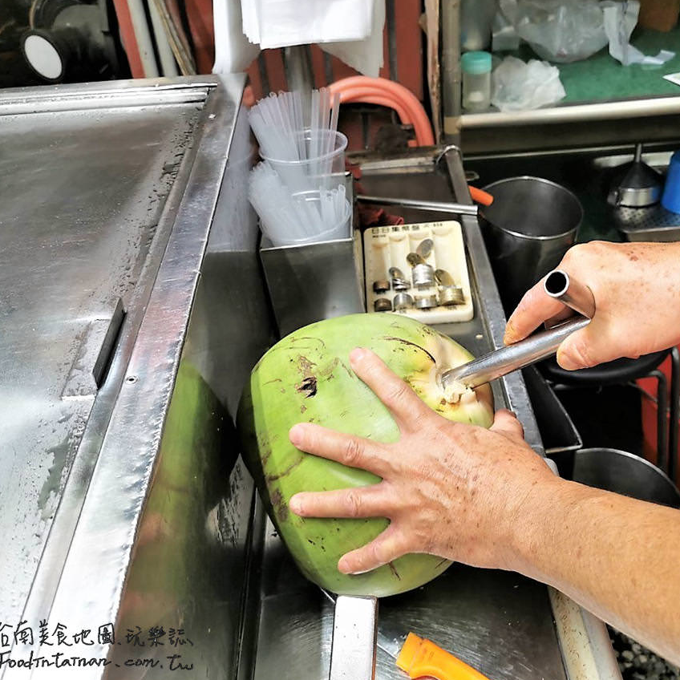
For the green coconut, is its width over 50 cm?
no
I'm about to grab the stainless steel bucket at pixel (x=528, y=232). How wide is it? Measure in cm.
approximately 13.9 cm
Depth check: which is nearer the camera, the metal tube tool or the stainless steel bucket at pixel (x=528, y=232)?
the metal tube tool
